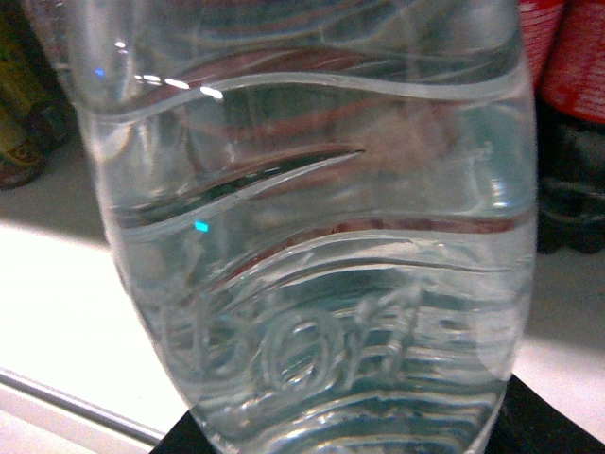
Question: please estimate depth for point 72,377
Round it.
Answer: The z-distance from the camera to point 72,377 is 23 centimetres.

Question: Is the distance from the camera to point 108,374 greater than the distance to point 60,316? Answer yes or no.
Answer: No.

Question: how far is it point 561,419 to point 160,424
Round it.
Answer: The 3D distance between point 561,419 and point 160,424 comes to 21 centimetres.

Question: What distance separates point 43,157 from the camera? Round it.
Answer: From the viewpoint of this photo, point 43,157 is 42 centimetres away.

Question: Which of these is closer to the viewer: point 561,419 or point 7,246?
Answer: The nearer to the camera, of point 561,419 and point 7,246, is point 561,419.

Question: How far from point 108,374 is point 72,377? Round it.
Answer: Point 72,377 and point 108,374 sit about 2 centimetres from each other.

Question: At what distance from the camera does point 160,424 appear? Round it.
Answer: The camera depth at point 160,424 is 21 centimetres.

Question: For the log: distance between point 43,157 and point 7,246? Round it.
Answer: Measured point to point, point 43,157 and point 7,246 are 13 centimetres apart.

